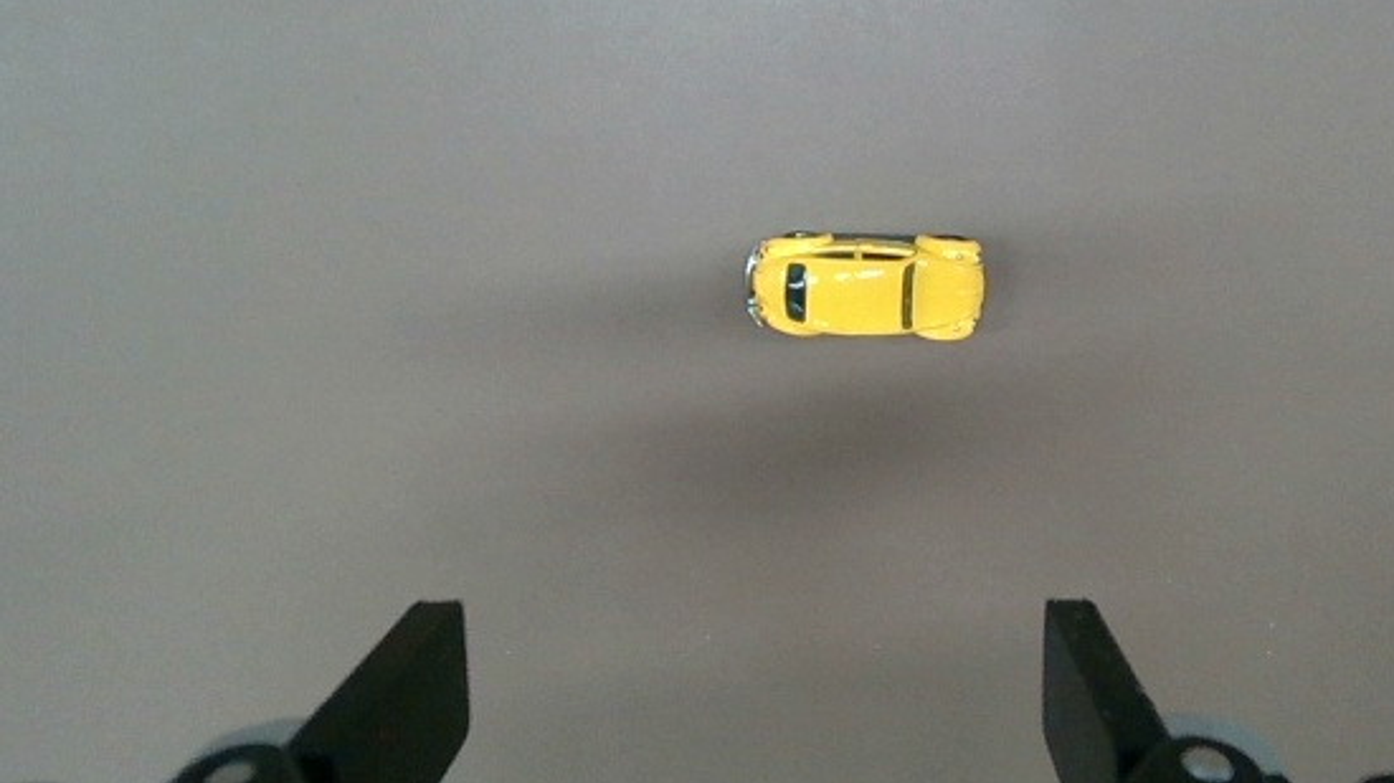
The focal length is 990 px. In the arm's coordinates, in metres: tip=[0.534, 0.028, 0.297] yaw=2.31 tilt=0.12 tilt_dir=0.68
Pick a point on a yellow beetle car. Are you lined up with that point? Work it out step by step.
Yellow beetle car: pixel (807, 282)
Where the gripper would land: (799, 259)
Error right in the image ≈ 0.003 m
Error up in the image ≈ -0.010 m
Image right, in the arm's axes = (cos(yaw), sin(yaw)) = (cos(2.31), sin(2.31)) = (-0.674, 0.739)
Image up, in the arm's axes = (-sin(yaw), cos(yaw)) = (-0.739, -0.674)
Move = error right × image right + error up × image up = 0.003 × (-0.674, 0.739) + (-0.010) × (-0.739, -0.674) = (0.005, 0.009) m
Target = tip + move = (0.534, 0.028) + (0.005, 0.009) = (0.539, 0.037) m
Length of the move = √(0.005² + 0.009²) = 0.010 m
Lined up (within 0.02 m)? 0.010 < 0.02, so yes
